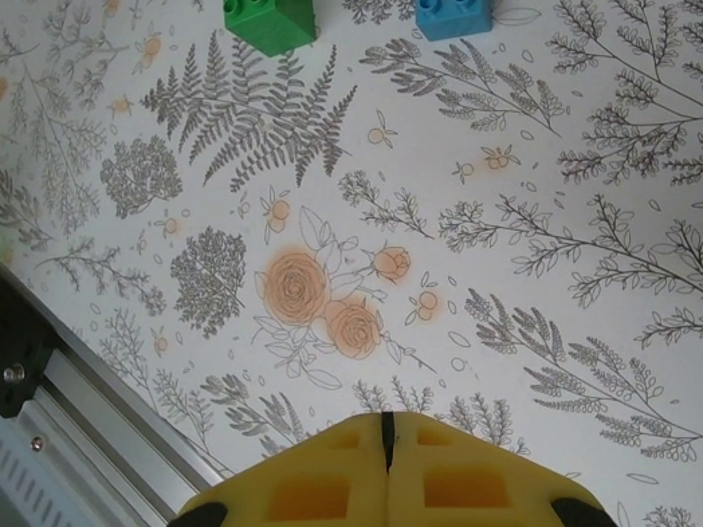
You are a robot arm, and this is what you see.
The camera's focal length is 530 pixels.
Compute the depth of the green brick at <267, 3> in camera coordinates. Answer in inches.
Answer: 9.9 inches
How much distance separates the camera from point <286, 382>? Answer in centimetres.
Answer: 28.3 centimetres
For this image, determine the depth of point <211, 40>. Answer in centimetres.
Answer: 32.1 centimetres
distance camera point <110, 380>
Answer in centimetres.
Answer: 34.7 centimetres
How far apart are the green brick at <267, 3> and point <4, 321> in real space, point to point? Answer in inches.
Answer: 11.4 inches
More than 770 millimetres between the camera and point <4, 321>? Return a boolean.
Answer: false
